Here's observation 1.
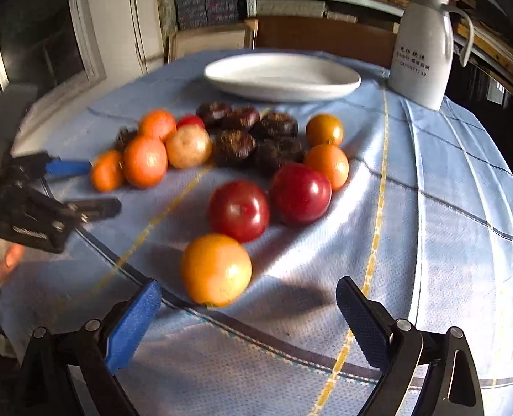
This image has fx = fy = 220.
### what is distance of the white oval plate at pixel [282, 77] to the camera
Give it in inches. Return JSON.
{"value_in": 13.8}

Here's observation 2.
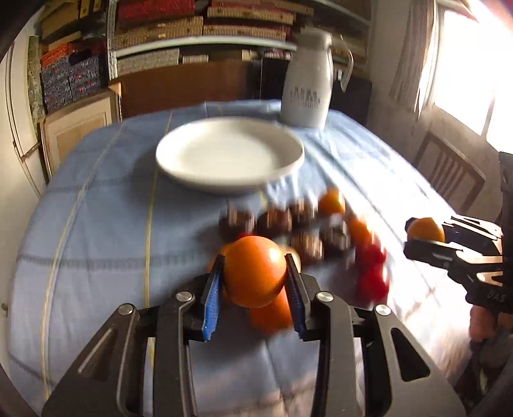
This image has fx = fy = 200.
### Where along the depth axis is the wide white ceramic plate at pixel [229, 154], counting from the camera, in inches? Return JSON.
{"value_in": 14.0}

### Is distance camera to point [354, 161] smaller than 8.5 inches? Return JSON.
{"value": false}

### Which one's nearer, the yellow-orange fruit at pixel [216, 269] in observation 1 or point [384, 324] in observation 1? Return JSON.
{"value": "point [384, 324] in observation 1"}

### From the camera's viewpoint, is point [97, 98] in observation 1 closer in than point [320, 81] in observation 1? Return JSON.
{"value": false}

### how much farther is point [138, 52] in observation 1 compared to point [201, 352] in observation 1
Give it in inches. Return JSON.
{"value_in": 36.9}

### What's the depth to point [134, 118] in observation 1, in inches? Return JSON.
{"value_in": 11.5}

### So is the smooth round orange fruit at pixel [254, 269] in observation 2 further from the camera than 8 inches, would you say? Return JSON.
{"value": false}

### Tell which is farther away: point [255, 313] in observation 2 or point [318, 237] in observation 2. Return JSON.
{"value": "point [318, 237] in observation 2"}

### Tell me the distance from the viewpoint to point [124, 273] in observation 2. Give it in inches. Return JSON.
{"value_in": 6.9}

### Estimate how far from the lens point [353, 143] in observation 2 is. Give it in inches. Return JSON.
{"value_in": 18.6}

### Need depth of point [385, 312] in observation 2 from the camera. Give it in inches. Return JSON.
{"value_in": 2.4}

